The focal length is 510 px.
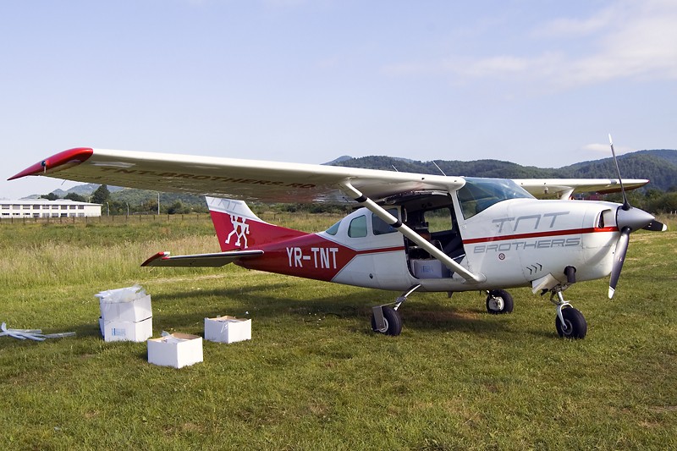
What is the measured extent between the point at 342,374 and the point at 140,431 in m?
1.97

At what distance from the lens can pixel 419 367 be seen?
524 centimetres

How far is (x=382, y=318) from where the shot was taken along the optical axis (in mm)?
6906

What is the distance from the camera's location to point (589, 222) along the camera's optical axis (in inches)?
233

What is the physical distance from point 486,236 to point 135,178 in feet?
14.3

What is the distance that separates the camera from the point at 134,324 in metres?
6.51

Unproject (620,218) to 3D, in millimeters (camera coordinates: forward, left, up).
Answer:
(5832, -3210, 77)

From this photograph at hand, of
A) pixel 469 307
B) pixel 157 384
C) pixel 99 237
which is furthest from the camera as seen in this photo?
pixel 99 237

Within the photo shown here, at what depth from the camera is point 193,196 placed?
285 inches

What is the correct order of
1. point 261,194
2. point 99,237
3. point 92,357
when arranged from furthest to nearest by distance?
point 99,237 → point 261,194 → point 92,357

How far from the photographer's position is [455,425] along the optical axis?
146 inches

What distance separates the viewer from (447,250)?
24.8 ft

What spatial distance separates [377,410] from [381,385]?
0.65 metres

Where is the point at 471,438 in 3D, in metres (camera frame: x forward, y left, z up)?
(3.51, -0.91, -1.46)

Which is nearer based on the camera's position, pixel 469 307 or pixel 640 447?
pixel 640 447

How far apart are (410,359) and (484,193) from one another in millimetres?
2704

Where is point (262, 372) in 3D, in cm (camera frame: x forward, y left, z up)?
(514, 76, -148)

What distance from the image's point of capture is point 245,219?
10.3m

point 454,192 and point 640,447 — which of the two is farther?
point 454,192

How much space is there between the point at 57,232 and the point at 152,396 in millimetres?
39721

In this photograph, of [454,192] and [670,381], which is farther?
[454,192]

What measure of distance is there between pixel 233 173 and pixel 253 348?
2121mm

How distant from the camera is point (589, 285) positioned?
35.3 feet
